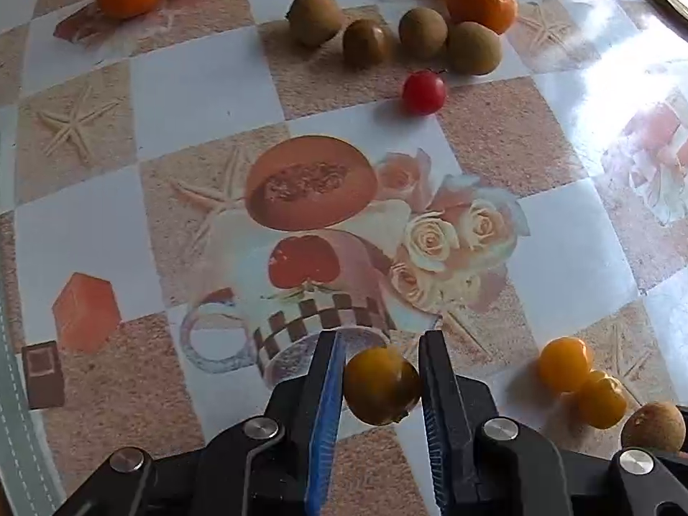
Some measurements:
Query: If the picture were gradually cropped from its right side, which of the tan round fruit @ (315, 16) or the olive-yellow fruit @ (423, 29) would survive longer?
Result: the tan round fruit
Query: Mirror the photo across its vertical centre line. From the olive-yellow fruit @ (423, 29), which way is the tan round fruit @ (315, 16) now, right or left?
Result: right
